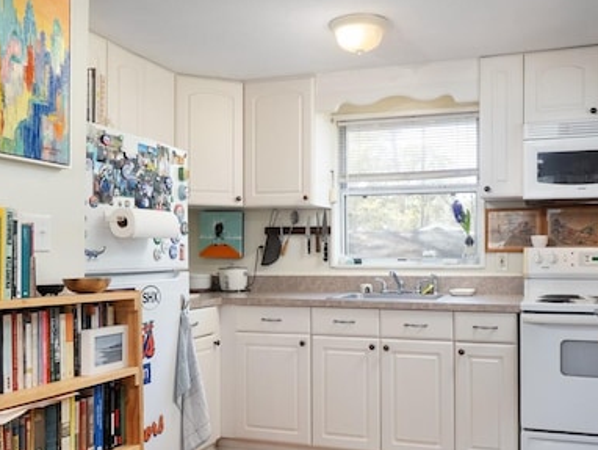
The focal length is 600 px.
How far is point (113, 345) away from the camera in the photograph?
6.32 feet

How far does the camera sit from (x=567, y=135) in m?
3.16

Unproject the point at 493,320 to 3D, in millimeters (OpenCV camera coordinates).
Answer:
(967, 474, 2936)

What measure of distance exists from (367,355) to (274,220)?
1263 millimetres

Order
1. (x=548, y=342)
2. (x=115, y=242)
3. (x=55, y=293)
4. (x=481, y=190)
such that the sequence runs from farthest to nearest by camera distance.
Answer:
(x=481, y=190) > (x=548, y=342) > (x=115, y=242) > (x=55, y=293)

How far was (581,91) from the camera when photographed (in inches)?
125

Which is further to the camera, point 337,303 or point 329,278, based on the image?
point 329,278

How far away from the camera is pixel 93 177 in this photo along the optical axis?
2216 mm

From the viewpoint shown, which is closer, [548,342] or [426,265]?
[548,342]

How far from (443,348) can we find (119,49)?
226 cm

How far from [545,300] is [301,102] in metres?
1.81

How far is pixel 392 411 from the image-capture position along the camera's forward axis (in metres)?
3.10

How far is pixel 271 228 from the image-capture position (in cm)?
405

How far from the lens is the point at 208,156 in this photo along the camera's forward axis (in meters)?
3.70

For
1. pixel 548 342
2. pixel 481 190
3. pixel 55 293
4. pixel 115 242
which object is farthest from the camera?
pixel 481 190

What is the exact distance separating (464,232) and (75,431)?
8.66 feet

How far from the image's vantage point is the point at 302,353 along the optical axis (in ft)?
10.8

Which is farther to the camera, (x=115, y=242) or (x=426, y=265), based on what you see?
(x=426, y=265)

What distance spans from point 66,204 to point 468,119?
8.29 ft

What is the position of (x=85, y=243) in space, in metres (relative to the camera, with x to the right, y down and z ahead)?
(-0.75, 0.07, 2.16)

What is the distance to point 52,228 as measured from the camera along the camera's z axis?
6.74 feet

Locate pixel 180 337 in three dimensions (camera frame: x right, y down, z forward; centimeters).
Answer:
(-51, 50, 264)

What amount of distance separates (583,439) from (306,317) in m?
1.49
